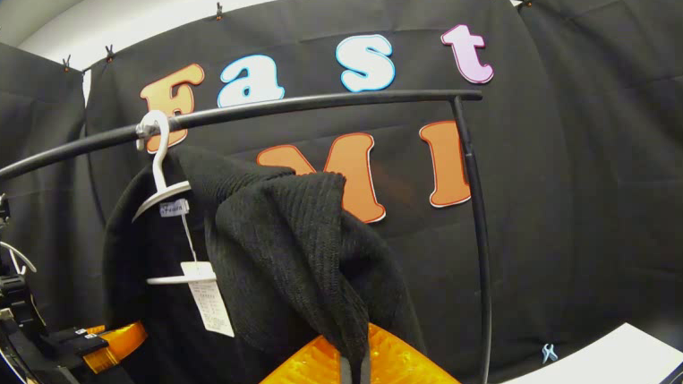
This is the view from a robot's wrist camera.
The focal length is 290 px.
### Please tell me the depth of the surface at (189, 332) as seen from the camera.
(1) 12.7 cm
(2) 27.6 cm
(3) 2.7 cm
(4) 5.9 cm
(2)

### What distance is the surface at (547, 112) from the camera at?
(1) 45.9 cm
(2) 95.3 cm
(2)

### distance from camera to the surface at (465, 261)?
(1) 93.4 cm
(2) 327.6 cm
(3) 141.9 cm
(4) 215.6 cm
(1)

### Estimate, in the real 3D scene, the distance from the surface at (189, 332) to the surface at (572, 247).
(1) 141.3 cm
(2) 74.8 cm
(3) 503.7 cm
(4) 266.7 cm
(1)

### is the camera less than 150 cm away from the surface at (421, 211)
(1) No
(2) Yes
(2)

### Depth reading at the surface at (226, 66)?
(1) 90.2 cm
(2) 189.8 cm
(1)

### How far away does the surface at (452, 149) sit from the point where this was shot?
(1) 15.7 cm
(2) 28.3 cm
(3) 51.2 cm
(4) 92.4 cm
(4)

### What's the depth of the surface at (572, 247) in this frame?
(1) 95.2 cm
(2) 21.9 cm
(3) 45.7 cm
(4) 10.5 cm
(1)

